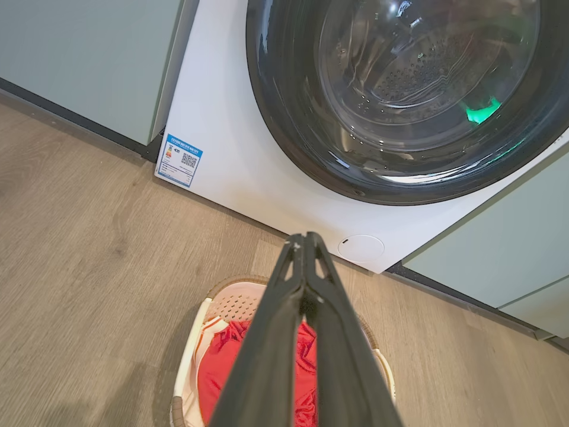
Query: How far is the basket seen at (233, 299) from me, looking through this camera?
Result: 472 millimeters
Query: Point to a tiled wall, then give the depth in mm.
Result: not visible
